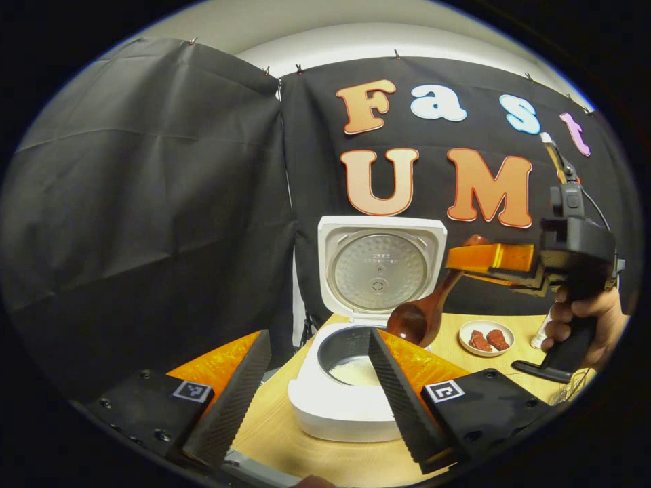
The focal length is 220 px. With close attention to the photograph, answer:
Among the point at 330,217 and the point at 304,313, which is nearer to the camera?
the point at 330,217

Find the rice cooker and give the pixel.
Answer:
[352,407]

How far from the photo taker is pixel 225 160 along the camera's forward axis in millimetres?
672

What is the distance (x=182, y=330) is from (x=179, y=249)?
12.00 inches

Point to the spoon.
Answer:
(420, 319)

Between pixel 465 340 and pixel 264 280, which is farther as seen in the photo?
pixel 264 280

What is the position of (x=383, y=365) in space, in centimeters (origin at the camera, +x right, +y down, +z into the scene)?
(3.6, 8.2, 10.7)

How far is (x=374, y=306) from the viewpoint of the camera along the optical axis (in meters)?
0.45

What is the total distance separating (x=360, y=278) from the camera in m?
0.42

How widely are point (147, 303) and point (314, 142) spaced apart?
102.1 centimetres

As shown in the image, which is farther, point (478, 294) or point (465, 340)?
point (478, 294)

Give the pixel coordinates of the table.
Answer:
[304, 455]

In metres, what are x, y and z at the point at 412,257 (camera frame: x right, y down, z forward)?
(0.162, 0.027, 0.380)

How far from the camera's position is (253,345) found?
118 millimetres

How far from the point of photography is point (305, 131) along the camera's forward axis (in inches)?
37.67

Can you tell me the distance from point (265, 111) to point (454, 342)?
4.358 feet

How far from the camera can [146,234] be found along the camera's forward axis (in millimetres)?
435

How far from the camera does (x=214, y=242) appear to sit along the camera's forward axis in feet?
2.17

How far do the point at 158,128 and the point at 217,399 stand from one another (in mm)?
722

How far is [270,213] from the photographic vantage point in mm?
938
